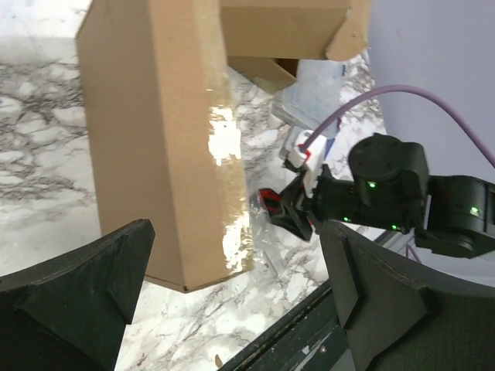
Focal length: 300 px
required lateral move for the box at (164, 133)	Left.
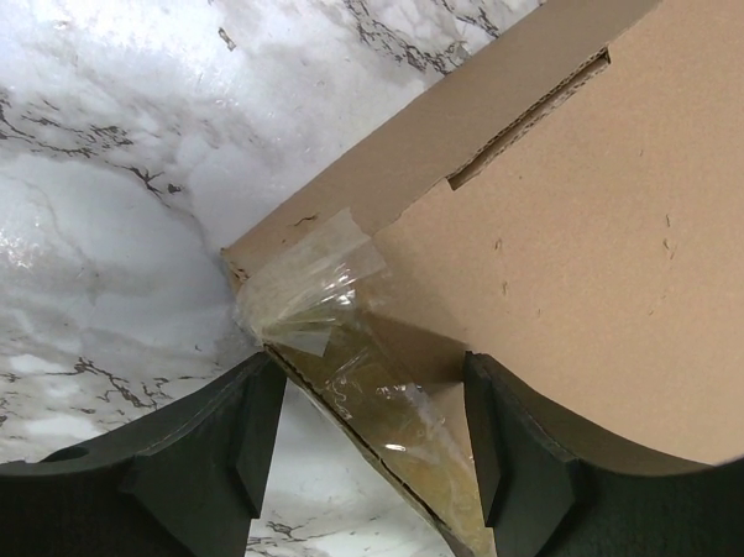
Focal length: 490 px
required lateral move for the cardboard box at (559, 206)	Right.
